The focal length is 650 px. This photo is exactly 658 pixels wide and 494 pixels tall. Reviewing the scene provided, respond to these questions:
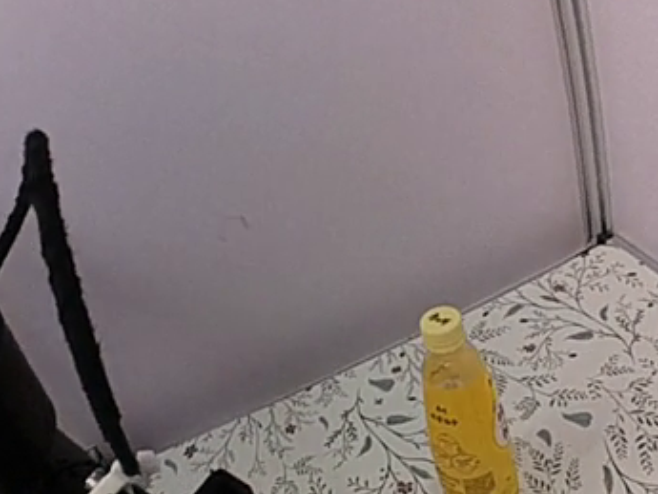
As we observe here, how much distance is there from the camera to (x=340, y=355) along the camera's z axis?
0.82 meters

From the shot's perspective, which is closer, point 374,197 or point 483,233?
point 374,197

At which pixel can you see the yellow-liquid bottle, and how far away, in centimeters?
[466, 430], 46.4 centimeters

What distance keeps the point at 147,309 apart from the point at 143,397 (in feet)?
0.40

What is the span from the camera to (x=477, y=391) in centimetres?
45.6

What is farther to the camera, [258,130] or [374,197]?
[374,197]

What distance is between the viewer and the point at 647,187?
0.72m

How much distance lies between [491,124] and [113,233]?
445mm

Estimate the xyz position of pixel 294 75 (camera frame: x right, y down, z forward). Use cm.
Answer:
(-3.4, -17.5, 64.7)

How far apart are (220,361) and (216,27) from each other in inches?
15.20

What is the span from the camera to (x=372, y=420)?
0.68 m

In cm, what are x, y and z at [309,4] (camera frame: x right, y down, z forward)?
(-1.8, -24.2, 62.0)

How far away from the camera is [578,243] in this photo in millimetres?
866

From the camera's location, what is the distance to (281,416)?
0.73 meters

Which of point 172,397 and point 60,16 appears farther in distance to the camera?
point 172,397

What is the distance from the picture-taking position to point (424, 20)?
664mm

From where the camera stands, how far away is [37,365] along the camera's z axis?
695 mm

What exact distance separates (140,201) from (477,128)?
39.0cm
